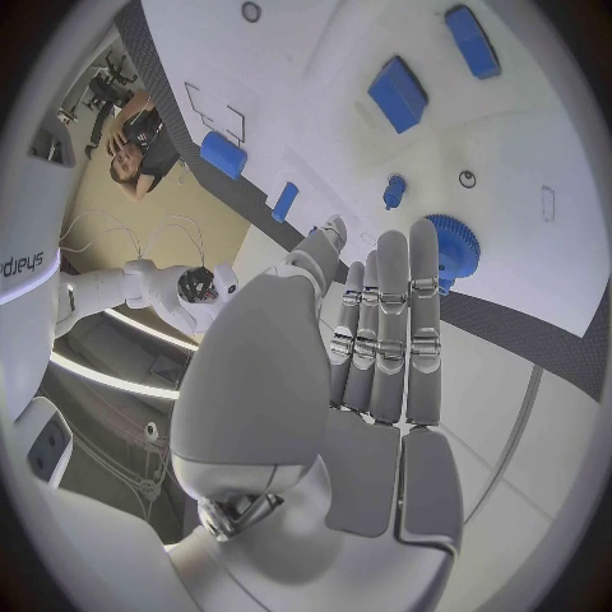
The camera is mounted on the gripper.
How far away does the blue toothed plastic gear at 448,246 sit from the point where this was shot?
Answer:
4.1 in or so.
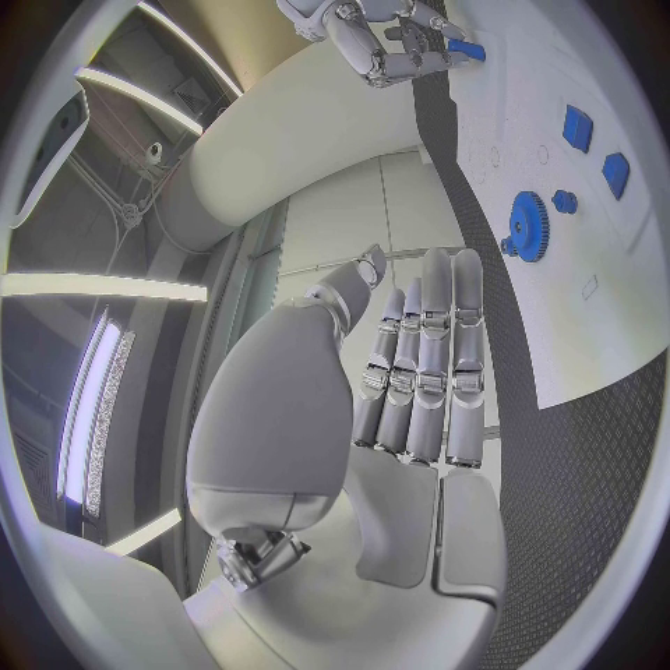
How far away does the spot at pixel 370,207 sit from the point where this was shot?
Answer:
48.1 in or so.
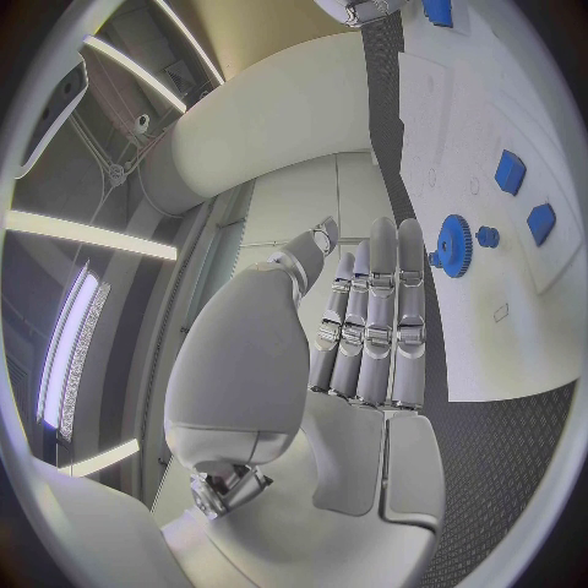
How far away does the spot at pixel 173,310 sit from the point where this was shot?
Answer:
62.4 in or so.
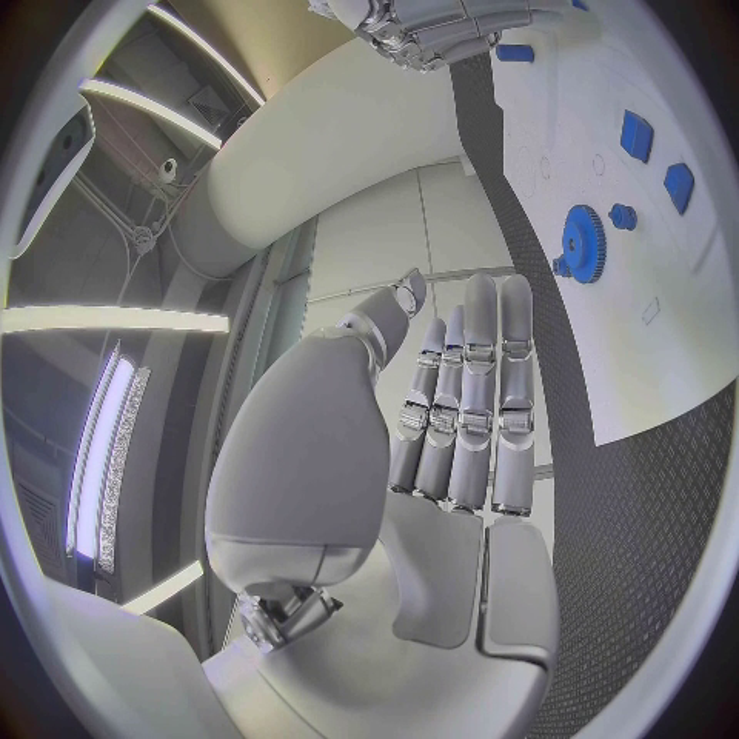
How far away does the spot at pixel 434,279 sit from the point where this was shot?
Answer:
43.5 in or so.
